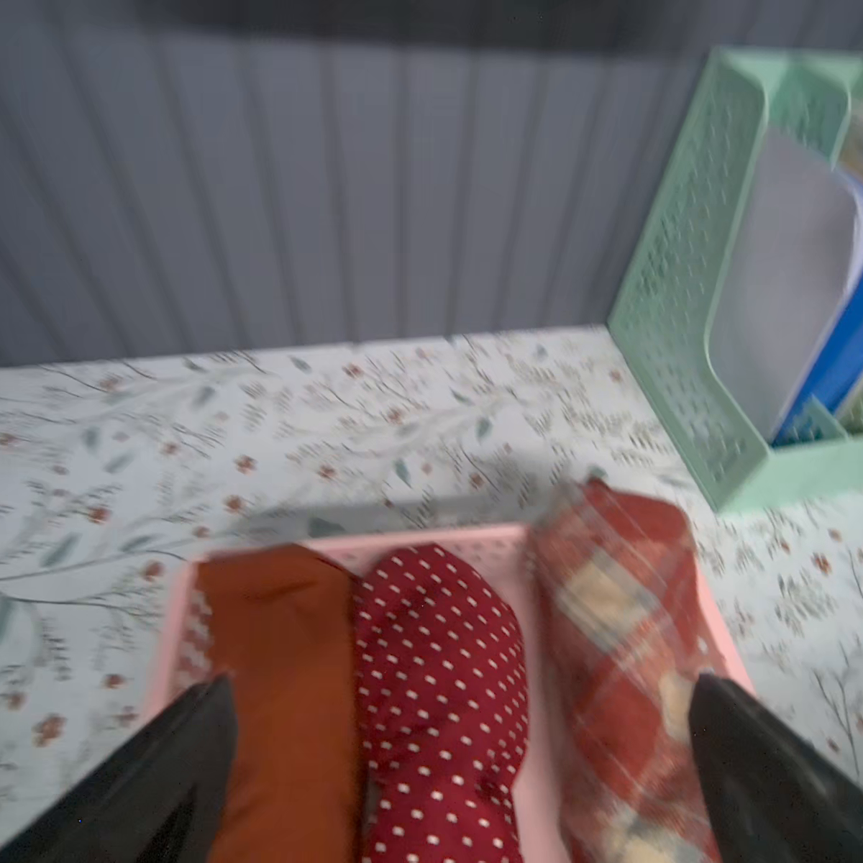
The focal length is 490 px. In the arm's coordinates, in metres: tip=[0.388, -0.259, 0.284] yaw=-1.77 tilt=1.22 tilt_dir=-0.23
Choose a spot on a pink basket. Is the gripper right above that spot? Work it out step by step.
Pink basket: pixel (492, 546)
Going straight down, the gripper lands at: (414, 829)
Offset right in the picture ≈ 0.046 m
Offset up in the picture ≈ 0.151 m
Picture right, in the arm's axes = (cos(yaw), sin(yaw)) = (cos(-1.77), sin(-1.77)) = (-0.198, -0.980)
Picture up, in the arm's axes = (-sin(yaw), cos(yaw)) = (0.980, -0.198)
Move = offset right * picture right + offset up * picture up = 0.046 * (-0.198, -0.980) + 0.151 * (0.980, -0.198) = (0.139, -0.075) m
Target = tip + move = (0.388, -0.259) + (0.139, -0.075) = (0.527, -0.334) m
Length of the move = sqrt(0.139^2 + (-0.075)^2) = 0.158 m
Lined up (within 0.02 m)? 0.158 >= 0.02, so no
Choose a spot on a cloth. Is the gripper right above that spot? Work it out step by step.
Cloth: pixel (439, 639)
Going straight down, the gripper lands at: (414, 829)
Offset right in the picture ≈ 0.010 m
Offset up in the picture ≈ 0.088 m
Picture right, in the arm's axes = (cos(yaw), sin(yaw)) = (cos(-1.77), sin(-1.77)) = (-0.198, -0.980)
Picture up, in the arm's axes = (-sin(yaw), cos(yaw)) = (0.980, -0.198)
Move = offset right * picture right + offset up * picture up = 0.010 * (-0.198, -0.980) + 0.088 * (0.980, -0.198) = (0.084, -0.027) m
Target = tip + move = (0.388, -0.259) + (0.084, -0.027) = (0.472, -0.286) m
Length of the move = sqrt(0.084^2 + (-0.027)^2) = 0.088 m
Lined up (within 0.02 m)? 0.088 >= 0.02, so no
